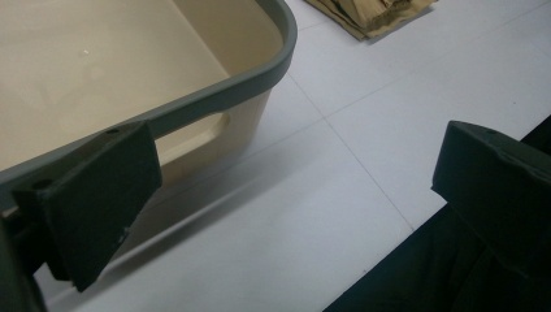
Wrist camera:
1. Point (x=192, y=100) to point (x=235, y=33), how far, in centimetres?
9.9 centimetres.
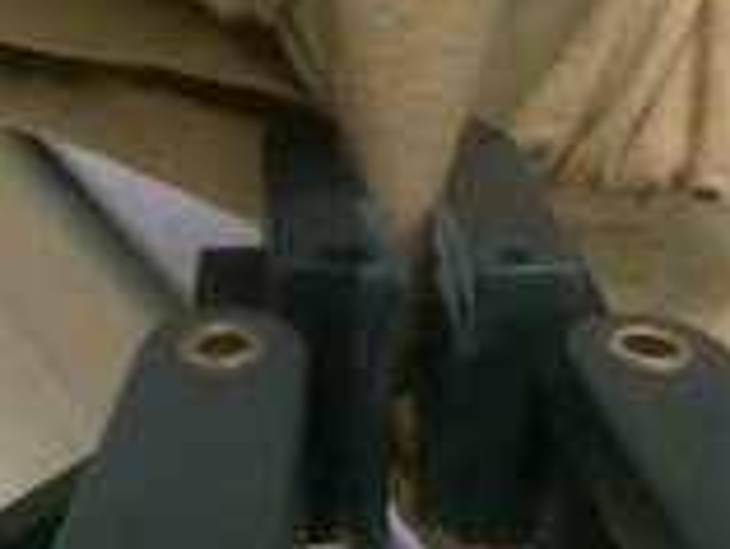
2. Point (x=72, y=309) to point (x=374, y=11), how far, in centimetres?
13.4 centimetres.
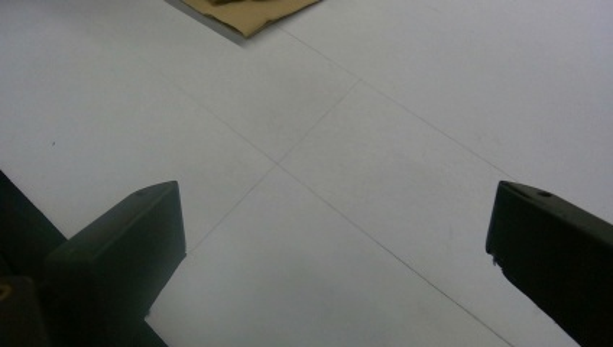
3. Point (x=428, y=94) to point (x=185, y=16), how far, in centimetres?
19.6 centimetres.
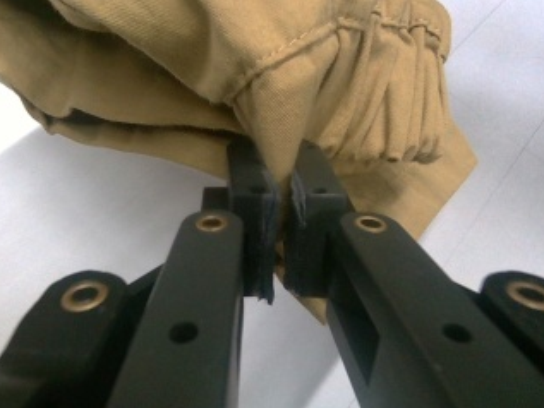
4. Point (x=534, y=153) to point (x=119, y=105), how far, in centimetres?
31.5 centimetres.
